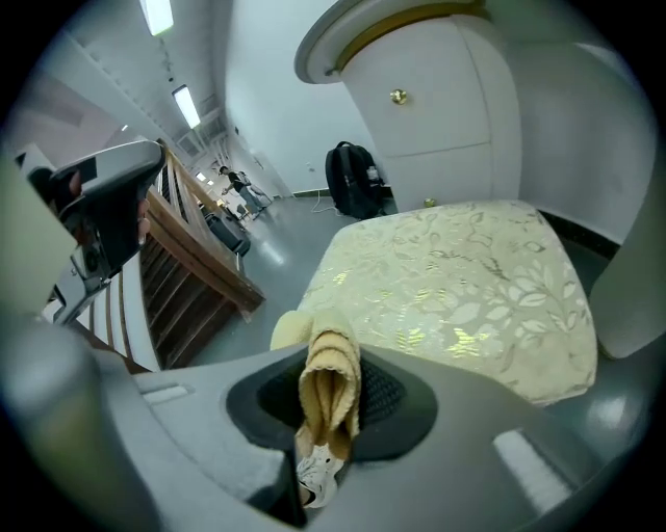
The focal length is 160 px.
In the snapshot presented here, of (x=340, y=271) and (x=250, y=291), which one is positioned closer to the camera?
(x=340, y=271)

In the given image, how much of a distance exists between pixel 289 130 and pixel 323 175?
0.614 metres

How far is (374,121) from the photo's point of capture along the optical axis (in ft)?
0.865

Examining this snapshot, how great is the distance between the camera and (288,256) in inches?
52.20

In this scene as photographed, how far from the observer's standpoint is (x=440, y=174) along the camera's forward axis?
0.256 metres

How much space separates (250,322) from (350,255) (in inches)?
40.66

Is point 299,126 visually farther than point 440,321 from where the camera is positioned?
Yes

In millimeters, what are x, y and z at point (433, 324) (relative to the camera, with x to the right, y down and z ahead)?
(83, 50, 112)

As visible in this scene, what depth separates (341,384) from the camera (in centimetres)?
7.5

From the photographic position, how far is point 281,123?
51.16 inches

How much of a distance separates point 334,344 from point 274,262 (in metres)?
1.423

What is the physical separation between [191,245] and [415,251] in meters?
1.018

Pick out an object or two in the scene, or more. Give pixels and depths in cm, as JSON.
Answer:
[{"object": "cloth", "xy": [331, 391], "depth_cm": 7.7}, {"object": "seat", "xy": [458, 280], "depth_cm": 12.4}]

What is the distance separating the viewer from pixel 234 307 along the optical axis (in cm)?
107.2

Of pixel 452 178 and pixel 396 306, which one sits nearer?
pixel 396 306

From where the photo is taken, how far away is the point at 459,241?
0.485ft

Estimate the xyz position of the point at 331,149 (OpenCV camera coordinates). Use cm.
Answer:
(-1.4, -98.7, 115.8)

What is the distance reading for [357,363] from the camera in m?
0.081
